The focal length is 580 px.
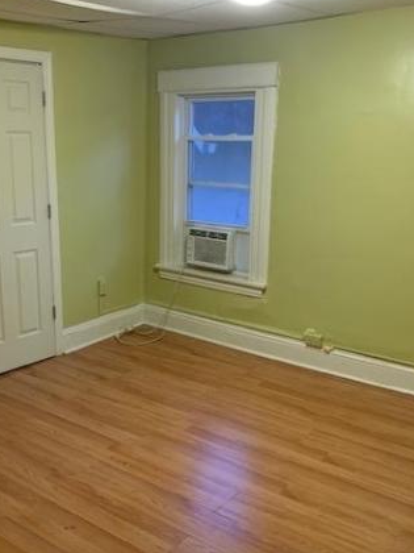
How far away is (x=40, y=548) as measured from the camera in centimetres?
229

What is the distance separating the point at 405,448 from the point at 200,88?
2.82m

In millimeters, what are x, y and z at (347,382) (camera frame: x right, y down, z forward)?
(961, 727, 4001)

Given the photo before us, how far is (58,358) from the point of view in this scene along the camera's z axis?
4283mm

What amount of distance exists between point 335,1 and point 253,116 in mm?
1130

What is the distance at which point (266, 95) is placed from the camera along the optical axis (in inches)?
160

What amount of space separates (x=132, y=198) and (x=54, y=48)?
1296 millimetres

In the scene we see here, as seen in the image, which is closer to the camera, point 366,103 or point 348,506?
point 348,506

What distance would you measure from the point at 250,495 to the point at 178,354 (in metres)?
1.82

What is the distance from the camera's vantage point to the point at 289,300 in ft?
14.0

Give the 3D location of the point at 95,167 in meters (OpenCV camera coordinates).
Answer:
(-0.85, -0.82, 4.40)

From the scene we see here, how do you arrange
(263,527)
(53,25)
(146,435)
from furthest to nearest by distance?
1. (53,25)
2. (146,435)
3. (263,527)

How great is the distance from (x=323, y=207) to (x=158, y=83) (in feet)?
5.51

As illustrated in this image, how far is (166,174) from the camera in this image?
4688 millimetres

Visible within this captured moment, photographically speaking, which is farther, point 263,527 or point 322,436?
point 322,436

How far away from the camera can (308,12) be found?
3.55 metres

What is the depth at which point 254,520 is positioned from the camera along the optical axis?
2.52 meters

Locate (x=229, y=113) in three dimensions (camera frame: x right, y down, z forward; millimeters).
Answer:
(164, -1215, 4410)

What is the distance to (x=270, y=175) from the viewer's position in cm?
416

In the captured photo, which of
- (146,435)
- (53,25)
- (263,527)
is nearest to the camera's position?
(263,527)

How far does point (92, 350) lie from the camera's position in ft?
14.6

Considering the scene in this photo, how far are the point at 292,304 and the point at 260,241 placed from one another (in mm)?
516

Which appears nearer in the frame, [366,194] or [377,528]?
[377,528]
